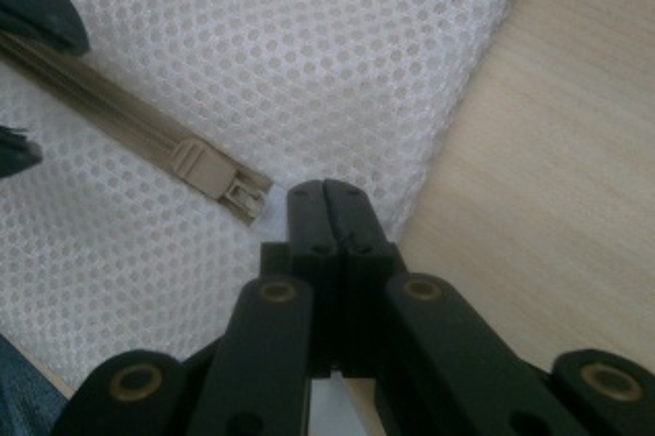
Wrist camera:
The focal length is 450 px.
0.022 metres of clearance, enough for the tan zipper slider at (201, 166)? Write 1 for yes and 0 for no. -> 1
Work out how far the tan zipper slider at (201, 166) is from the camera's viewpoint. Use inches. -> 4.4 inches.
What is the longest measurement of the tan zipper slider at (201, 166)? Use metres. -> 0.027 metres.
